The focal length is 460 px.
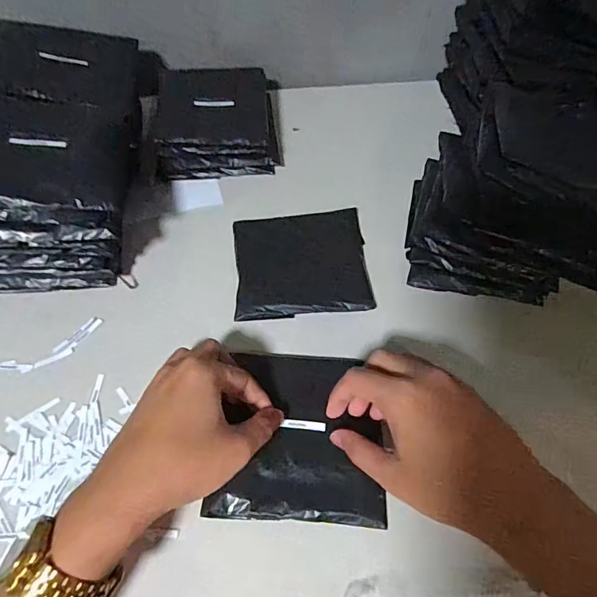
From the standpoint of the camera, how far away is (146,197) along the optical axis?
1.675ft

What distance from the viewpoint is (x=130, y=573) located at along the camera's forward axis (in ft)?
1.021

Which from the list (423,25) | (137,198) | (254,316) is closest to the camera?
(254,316)

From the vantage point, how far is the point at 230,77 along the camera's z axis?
52.5 cm

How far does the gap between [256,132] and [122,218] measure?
0.185m

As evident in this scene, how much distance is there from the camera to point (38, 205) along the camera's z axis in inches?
14.86

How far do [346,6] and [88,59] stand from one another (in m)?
0.320

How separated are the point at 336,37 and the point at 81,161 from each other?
36.4 centimetres

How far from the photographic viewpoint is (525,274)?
0.412 meters

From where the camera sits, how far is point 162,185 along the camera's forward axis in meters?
0.525

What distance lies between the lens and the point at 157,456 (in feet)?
0.883

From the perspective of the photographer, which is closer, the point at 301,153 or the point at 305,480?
the point at 305,480

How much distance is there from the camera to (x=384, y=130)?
64.2 centimetres

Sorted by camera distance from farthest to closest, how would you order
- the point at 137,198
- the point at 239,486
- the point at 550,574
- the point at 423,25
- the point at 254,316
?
the point at 423,25 → the point at 137,198 → the point at 254,316 → the point at 239,486 → the point at 550,574

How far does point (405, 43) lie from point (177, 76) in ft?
0.991

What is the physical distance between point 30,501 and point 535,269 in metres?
0.452

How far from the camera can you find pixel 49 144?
40.3cm

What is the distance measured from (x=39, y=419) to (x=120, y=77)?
0.368 metres

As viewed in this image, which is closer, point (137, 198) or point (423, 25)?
point (137, 198)

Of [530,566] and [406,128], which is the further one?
[406,128]

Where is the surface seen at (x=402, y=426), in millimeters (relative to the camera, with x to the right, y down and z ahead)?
(66, 80, 286)

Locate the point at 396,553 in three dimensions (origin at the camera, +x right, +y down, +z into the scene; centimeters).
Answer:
(6.9, 18.0, 32.2)

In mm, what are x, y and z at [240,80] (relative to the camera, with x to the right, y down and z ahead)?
(-67, -251, 526)
